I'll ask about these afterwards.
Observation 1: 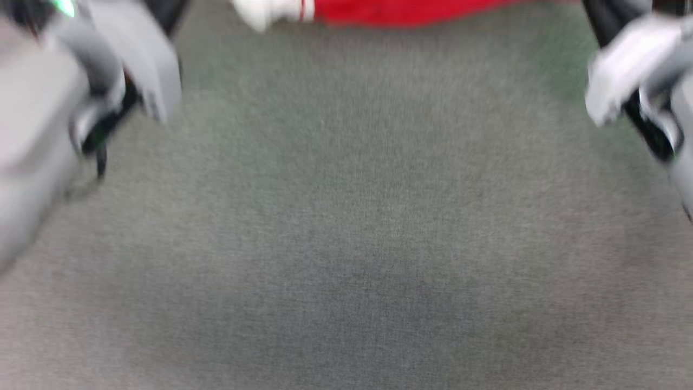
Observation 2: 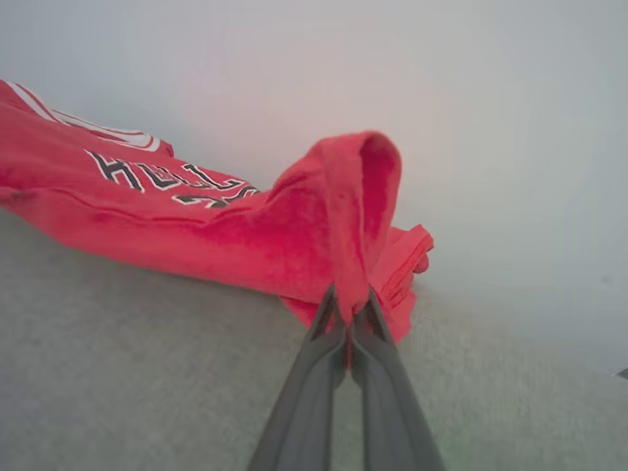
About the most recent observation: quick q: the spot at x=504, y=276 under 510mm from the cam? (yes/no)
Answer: Yes
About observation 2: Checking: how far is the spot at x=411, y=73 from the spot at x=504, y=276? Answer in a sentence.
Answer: That's roughly 253mm.
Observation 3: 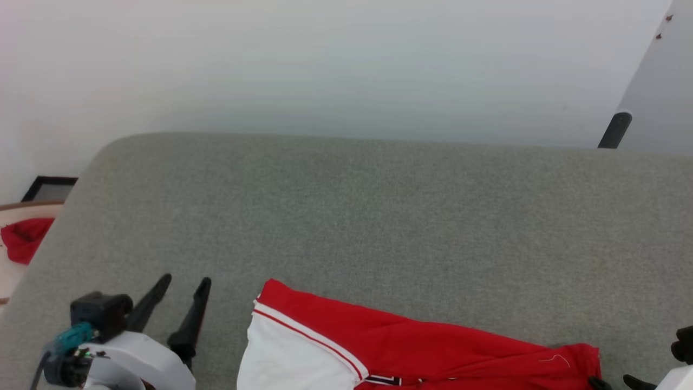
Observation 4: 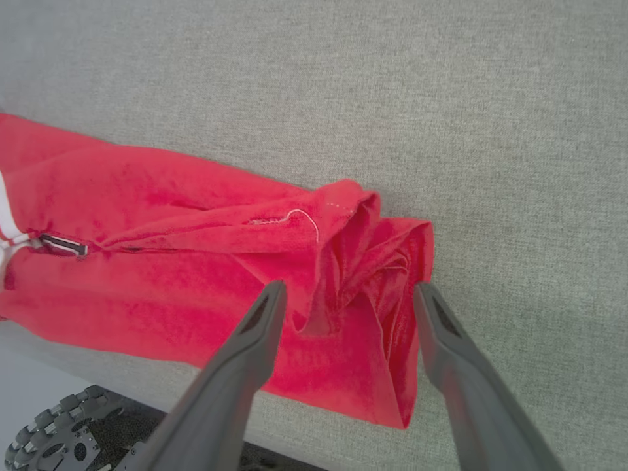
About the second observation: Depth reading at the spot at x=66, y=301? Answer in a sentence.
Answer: I'd estimate 202mm.
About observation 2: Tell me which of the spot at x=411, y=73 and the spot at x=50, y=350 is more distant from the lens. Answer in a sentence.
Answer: The spot at x=411, y=73 is more distant.
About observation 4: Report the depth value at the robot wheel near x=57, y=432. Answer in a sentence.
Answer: The robot wheel near x=57, y=432 sits about 441mm away.
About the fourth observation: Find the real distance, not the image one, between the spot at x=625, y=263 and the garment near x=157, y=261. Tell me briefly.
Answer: approx 244mm
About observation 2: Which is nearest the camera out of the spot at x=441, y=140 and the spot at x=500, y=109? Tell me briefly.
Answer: The spot at x=500, y=109, it seems.
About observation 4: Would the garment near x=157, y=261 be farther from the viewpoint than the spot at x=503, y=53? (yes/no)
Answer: Yes
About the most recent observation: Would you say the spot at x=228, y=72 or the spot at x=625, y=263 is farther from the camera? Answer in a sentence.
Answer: The spot at x=228, y=72 is further away.
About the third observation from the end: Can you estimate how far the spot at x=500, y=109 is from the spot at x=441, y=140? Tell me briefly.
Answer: About 58mm apart.
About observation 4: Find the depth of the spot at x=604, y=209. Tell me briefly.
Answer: Approximately 135mm.
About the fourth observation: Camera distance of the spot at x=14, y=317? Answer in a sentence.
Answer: The depth is 253mm.
